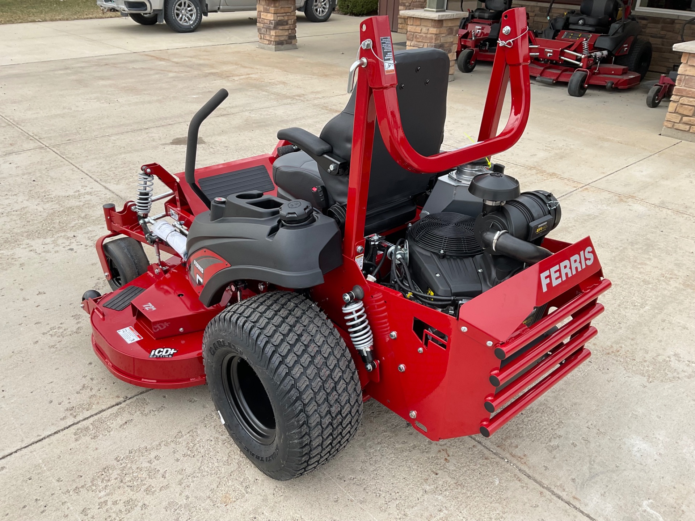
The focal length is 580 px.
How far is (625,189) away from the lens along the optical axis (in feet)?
16.6

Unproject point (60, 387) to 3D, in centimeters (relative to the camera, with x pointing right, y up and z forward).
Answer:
(-134, -59, 269)

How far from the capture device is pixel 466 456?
239 cm

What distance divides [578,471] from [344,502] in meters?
0.96

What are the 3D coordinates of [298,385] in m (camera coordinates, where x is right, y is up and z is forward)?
(-0.16, -0.42, 1.93)

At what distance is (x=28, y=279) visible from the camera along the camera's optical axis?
3531 millimetres

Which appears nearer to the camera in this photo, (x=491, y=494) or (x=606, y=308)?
(x=491, y=494)

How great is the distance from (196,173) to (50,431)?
1.46m

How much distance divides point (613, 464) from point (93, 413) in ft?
7.31

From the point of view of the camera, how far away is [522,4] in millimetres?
10938

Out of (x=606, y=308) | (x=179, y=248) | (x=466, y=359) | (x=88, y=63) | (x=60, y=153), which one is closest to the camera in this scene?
(x=466, y=359)

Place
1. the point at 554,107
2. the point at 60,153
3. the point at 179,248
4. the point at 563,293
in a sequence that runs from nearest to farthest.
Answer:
the point at 563,293
the point at 179,248
the point at 60,153
the point at 554,107

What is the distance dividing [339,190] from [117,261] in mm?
1604

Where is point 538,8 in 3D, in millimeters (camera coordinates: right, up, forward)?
(3552, 4683, 10742)

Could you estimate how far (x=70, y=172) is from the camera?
5.14 meters

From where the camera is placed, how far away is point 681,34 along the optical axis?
6.84 metres

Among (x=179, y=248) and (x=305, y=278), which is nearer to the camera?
(x=305, y=278)

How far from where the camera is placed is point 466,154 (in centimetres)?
204

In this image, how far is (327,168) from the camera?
2.21m

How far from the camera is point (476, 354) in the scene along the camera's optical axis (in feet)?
5.99

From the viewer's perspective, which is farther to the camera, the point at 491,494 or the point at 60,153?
the point at 60,153

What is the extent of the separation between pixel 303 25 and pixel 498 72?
1218 cm

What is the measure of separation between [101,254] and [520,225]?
2.40 meters
